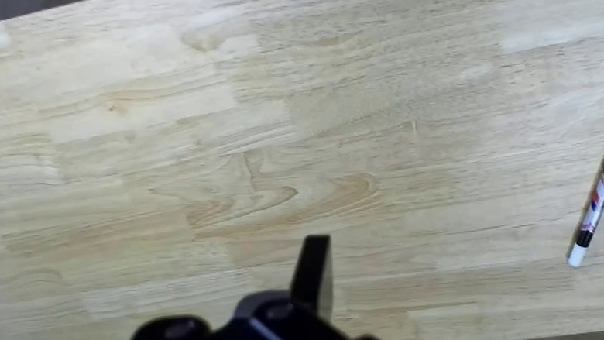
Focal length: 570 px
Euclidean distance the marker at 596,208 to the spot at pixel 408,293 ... 249 mm
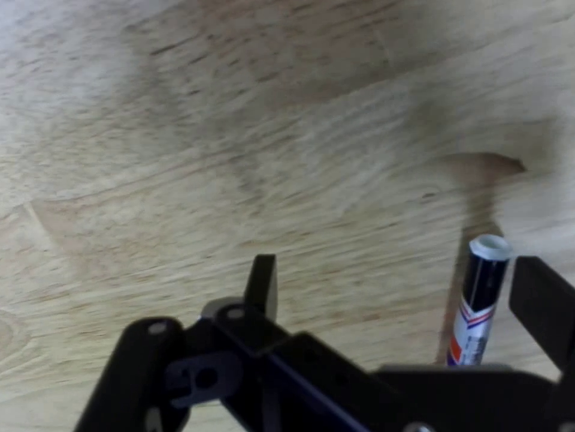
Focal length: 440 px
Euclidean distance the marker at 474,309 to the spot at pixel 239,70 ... 137 mm
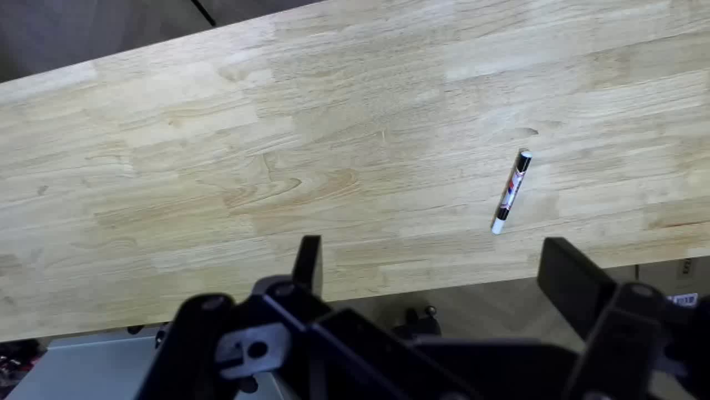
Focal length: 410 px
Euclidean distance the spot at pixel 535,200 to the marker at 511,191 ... 52 mm
